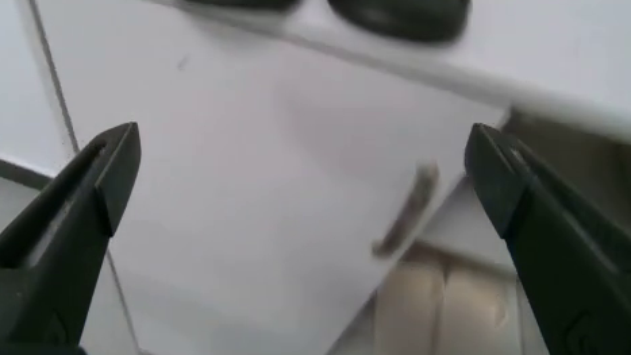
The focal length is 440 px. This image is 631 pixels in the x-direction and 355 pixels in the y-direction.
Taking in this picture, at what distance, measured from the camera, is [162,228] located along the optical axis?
39.4 centimetres

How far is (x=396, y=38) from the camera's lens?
0.22 m

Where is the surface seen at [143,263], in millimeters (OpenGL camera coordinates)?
(-183, -92, -456)

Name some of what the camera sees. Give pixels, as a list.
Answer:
- small handle (404, 212)

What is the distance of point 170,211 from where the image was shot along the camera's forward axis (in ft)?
1.21

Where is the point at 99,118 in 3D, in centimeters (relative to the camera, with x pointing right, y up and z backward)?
(-15.1, 4.1, -29.2)

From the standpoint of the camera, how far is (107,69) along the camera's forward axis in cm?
26.0

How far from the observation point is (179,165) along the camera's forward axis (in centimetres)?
31.9

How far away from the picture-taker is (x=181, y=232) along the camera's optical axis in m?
0.39

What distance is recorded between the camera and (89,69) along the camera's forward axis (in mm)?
262

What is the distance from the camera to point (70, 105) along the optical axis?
0.29 meters
